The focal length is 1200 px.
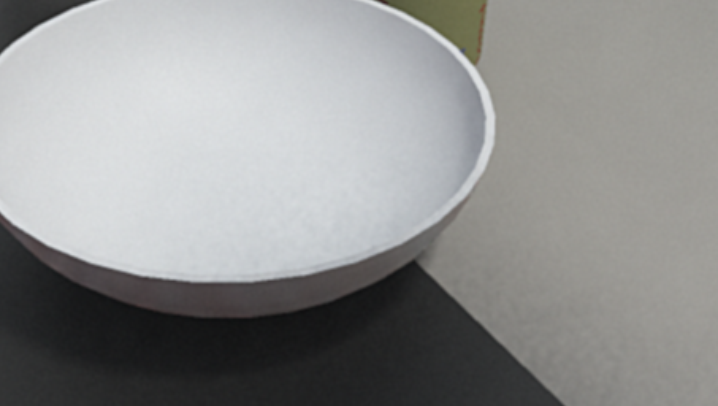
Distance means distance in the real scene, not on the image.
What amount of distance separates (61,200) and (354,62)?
0.13 metres

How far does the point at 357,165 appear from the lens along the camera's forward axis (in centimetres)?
47.0

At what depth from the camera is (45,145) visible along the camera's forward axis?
1.470 ft

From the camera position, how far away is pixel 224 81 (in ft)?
1.62

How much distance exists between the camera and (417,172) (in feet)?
1.48

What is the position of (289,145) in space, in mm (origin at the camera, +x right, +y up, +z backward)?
(-28, 23, -482)

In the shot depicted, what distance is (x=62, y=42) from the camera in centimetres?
46.4

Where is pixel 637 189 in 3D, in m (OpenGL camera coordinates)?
(0.111, 0.005, -0.478)

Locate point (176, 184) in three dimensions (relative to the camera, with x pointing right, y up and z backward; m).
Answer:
(-0.070, 0.007, -0.460)

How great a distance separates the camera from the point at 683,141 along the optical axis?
0.51 metres

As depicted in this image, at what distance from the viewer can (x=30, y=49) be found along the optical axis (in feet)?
1.48

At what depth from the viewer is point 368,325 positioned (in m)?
0.41

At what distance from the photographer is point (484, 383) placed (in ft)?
1.29
